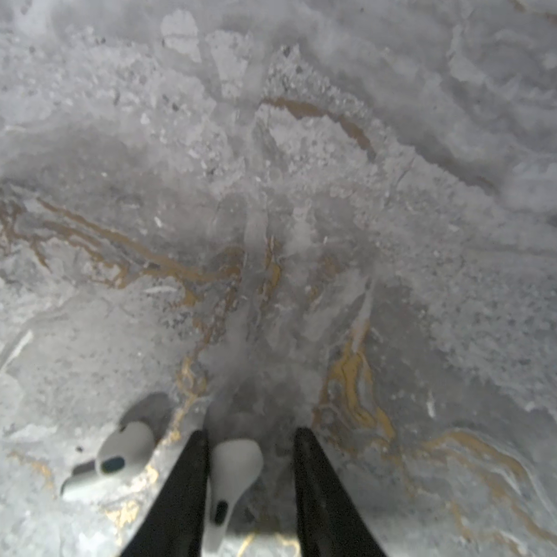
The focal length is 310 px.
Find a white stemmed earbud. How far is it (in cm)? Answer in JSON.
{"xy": [127, 447], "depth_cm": 8.5}
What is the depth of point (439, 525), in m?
0.098
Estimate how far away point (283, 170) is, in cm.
9.9
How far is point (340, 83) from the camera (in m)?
0.099
